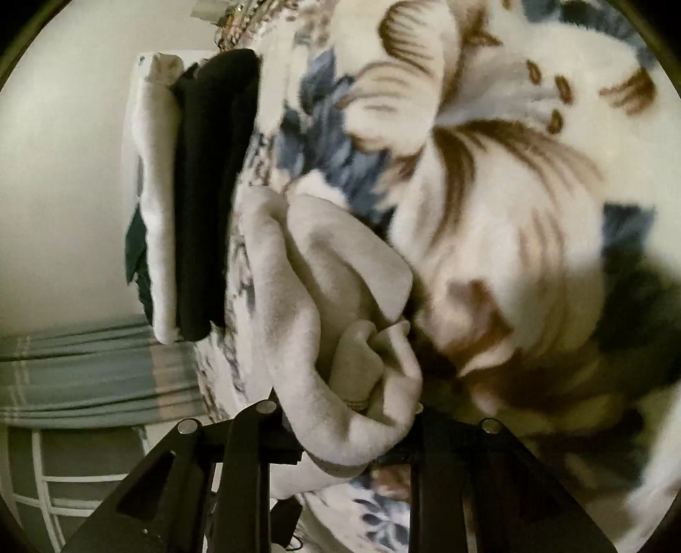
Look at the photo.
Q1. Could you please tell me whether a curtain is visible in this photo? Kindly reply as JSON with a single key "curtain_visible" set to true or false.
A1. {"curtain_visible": true}

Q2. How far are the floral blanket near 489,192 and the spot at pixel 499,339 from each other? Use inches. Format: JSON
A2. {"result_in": 2.2}

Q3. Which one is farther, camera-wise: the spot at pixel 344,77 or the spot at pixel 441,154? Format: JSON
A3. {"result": "spot at pixel 344,77"}

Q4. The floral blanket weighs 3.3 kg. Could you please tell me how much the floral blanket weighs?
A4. The floral blanket weighs 3.3 kg.

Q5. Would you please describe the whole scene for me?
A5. A dark gripper is at a crumpled, light-coloured piece of fabric lying on a plush blanket with a large flower pattern. Beside it is a stack of folded dark and light fabric items. A pale wall, a greyish curtain and a window with a white frame are in the background.

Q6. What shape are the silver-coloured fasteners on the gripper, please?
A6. Round.

